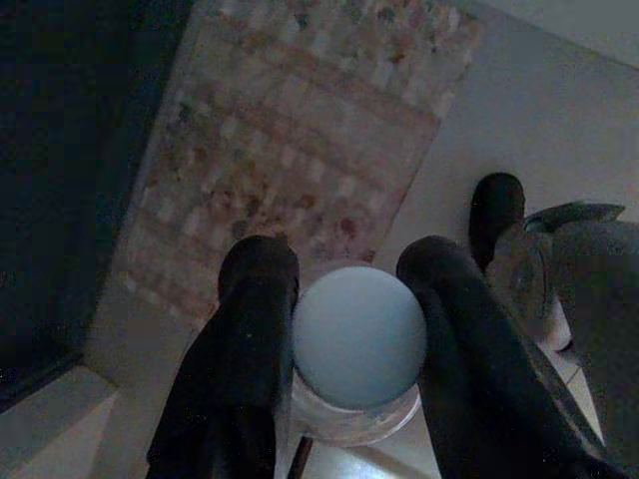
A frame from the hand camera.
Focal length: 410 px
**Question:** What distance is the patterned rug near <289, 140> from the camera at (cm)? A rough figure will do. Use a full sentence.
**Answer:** From where the picture was taken, the patterned rug near <289, 140> is about 63 cm away.

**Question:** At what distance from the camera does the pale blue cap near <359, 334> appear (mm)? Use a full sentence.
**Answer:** The pale blue cap near <359, 334> has a depth from the camera of 76 mm.

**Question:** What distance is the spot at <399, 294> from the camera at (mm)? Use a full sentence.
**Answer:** The distance between the lens and the spot at <399, 294> is 80 mm.

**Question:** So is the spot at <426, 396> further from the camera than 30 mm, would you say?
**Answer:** yes

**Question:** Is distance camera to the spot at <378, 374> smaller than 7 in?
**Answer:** yes

